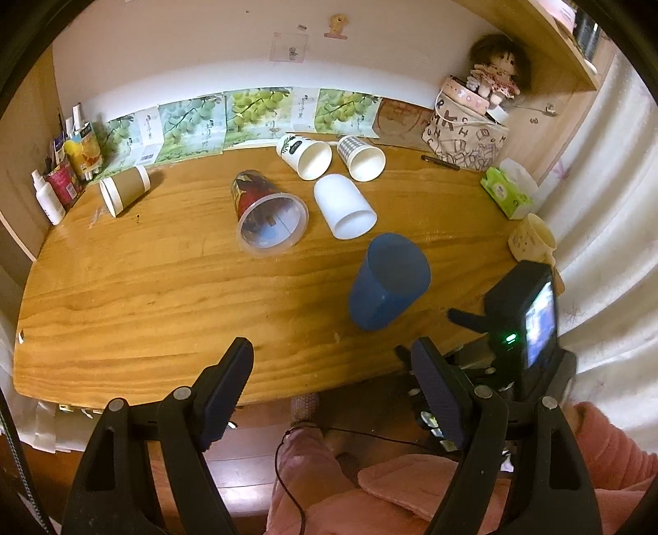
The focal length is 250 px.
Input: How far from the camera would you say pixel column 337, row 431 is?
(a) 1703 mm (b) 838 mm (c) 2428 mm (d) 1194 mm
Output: b
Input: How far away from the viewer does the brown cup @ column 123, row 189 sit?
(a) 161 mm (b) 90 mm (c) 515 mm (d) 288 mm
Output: d
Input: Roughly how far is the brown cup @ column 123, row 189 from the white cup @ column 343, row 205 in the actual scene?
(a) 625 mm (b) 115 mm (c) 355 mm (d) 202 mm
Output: c
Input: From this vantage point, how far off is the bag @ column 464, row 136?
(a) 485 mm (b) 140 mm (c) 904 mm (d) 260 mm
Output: a
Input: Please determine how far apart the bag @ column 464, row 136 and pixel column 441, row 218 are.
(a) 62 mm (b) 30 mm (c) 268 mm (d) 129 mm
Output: c
